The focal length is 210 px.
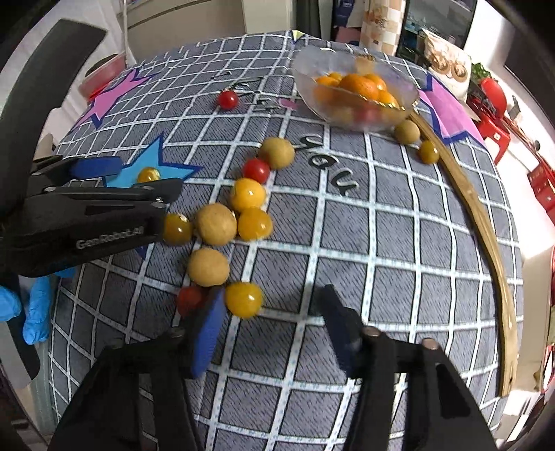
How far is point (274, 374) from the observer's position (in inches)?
4.23

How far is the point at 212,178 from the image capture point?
159mm

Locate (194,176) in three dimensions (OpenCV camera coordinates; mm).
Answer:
(-64, -50, 162)

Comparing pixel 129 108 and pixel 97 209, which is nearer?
pixel 97 209

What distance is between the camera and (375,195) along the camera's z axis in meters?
0.146

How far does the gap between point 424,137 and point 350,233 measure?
0.154 m

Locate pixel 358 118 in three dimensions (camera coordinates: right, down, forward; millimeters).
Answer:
(70, -96, 145)

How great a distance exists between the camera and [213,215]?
12.1 cm

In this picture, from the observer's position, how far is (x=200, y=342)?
69 mm

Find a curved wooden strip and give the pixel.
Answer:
[486,222]

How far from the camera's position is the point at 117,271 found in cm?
13.5

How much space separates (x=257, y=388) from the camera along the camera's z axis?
0.104 metres

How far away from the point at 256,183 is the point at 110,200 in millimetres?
89

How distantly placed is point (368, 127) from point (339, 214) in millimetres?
86

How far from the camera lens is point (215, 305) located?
3.74 inches

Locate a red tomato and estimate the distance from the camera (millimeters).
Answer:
[189, 298], 113 millimeters

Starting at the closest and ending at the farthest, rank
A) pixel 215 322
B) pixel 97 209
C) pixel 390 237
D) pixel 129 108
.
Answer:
1. pixel 97 209
2. pixel 215 322
3. pixel 390 237
4. pixel 129 108

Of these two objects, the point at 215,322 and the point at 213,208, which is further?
the point at 213,208

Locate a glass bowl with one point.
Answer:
(305, 66)

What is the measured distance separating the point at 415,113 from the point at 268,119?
0.173 meters
